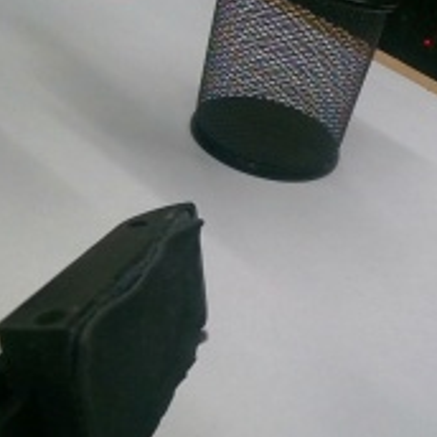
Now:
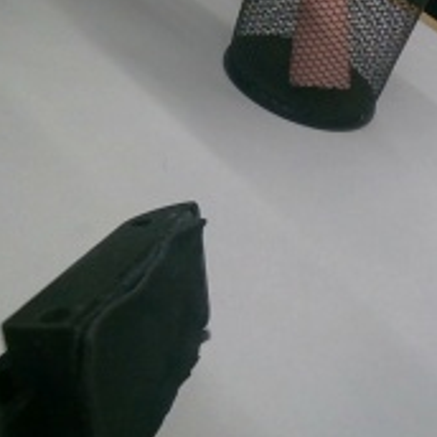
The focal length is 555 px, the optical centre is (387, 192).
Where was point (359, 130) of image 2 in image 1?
[324, 178]
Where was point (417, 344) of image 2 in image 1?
[386, 377]
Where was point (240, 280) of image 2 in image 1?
[213, 335]
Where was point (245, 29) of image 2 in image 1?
[208, 95]
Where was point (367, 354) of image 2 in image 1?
[337, 392]
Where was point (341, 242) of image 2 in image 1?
[310, 288]
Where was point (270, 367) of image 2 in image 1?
[244, 413]
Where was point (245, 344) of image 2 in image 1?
[219, 394]
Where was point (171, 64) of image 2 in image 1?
[140, 136]
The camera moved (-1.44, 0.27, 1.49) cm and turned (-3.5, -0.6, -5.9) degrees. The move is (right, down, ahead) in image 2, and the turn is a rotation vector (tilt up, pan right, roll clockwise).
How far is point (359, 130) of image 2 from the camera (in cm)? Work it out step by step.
In image 1: (324, 178)
Lens distortion: small
Corrected for the turn = (324, 178) rotated by (3.5, 0.6, 5.9) degrees = (333, 138)
Parallax in x = 333 − 359 = -26 px
Pixels from centre = 333 − 387 = -54 px
Depth = (focal length × move right − pixels from centre × move ahead) / parallax = (555 × (-1.44) − (-54) × 1.49) / (-26) = (-799.2 − (-80.46)) / (-26) = -718.74 / (-26) = 27.6 cm
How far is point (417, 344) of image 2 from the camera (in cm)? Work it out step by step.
In image 1: (386, 377)
Lens distortion: small
Corrected for the turn = (386, 377) rotated by (3.5, 0.6, 5.9) degrees = (375, 339)
Parallax in x = 375 − 417 = -42 px
Pixels from centre = 375 − 387 = -12 px
Depth = (focal length × move right − pixels from centre × move ahead) / parallax = (555 × (-1.44) − (-12) × 1.49) / (-42) = (-799.2 − (-17.88)) / (-42) = -781.32 / (-42) = 18.6 cm
